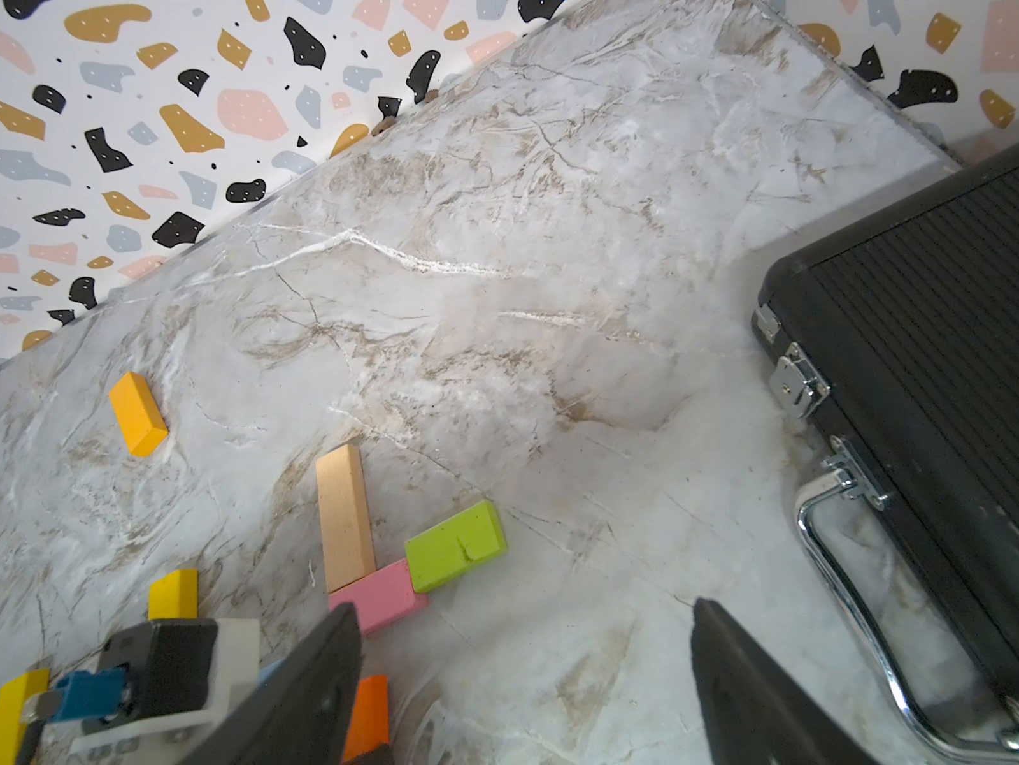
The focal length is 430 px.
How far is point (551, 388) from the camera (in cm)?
29.8
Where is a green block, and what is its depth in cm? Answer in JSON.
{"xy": [462, 543], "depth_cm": 26.2}
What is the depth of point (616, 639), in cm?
23.2
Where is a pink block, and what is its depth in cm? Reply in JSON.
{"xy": [386, 598], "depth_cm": 26.5}
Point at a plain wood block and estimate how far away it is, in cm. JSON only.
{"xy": [348, 546], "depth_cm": 28.7}
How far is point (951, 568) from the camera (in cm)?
16.7
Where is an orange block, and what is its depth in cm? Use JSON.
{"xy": [369, 718], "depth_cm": 24.1}
